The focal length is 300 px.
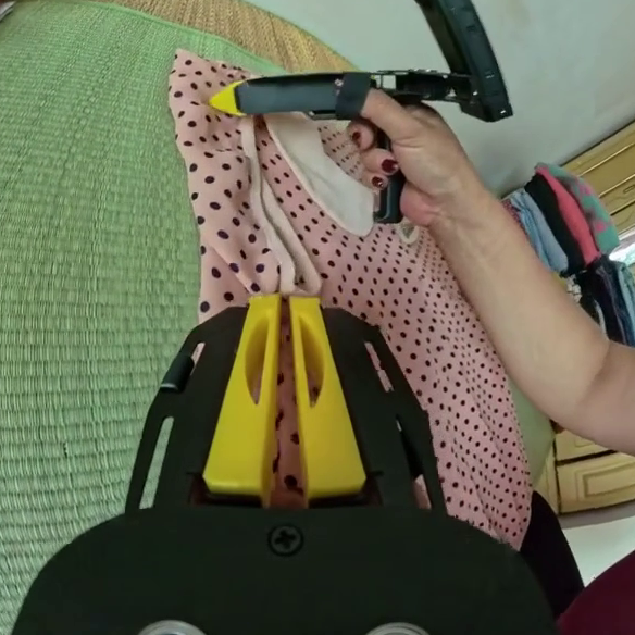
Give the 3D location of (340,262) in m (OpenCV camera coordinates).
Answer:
(0.024, -0.055, 0.305)

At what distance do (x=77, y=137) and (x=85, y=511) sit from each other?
10.47 inches

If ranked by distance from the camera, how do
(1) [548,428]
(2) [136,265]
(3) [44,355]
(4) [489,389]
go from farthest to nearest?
(1) [548,428] → (4) [489,389] → (2) [136,265] → (3) [44,355]

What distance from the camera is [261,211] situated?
0.813 ft

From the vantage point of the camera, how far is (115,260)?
0.567ft

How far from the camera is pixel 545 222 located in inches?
42.68

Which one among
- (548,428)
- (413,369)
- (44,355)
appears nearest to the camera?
(44,355)

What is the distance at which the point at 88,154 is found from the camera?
175 millimetres

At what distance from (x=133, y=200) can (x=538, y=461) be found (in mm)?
917

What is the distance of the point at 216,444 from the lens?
6.9cm

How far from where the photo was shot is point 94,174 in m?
0.175

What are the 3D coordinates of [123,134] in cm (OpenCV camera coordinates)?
(-16.2, -15.7, 19.9)

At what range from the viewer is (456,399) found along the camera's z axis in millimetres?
379

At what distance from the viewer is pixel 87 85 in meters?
0.183

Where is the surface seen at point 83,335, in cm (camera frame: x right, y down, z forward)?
(-13.7, 1.1, 14.7)

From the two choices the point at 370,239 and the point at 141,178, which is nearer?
the point at 141,178

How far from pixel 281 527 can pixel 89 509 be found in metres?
0.148

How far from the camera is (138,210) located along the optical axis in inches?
7.60

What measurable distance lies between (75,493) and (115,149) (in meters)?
0.248

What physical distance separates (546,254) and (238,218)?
4.528ft

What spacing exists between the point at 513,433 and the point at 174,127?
65.1 centimetres

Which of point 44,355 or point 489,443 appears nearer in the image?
point 44,355

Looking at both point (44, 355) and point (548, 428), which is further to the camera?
point (548, 428)
